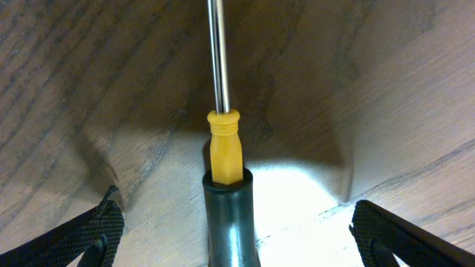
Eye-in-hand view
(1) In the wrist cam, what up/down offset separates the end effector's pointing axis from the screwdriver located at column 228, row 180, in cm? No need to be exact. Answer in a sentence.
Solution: In the end effector frame, the vertical misalignment between the approach axis and the screwdriver located at column 228, row 180 is 2cm up.
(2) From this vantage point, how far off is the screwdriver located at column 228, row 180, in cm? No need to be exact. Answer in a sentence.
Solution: The screwdriver located at column 228, row 180 appears at a camera distance of 8cm.
